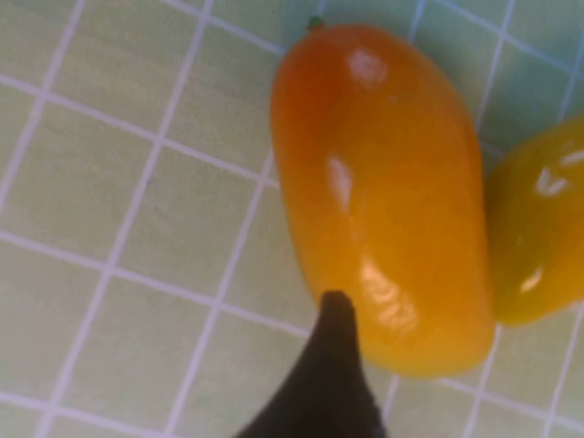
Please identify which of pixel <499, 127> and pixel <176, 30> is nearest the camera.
Checking pixel <499, 127> against pixel <176, 30>, the one with less depth is pixel <176, 30>.

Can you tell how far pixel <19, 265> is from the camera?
The depth of pixel <19, 265> is 19.2 centimetres.

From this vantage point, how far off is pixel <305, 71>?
Pixel <305, 71> appears at a camera distance of 18.6 centimetres.

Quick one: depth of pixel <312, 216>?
Judging by eye, pixel <312, 216> is 18.7 centimetres from the camera.

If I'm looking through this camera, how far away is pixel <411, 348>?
The camera sees pixel <411, 348> at a depth of 18.6 centimetres.

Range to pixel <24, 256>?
The distance from the camera to pixel <24, 256> is 19.3 centimetres.

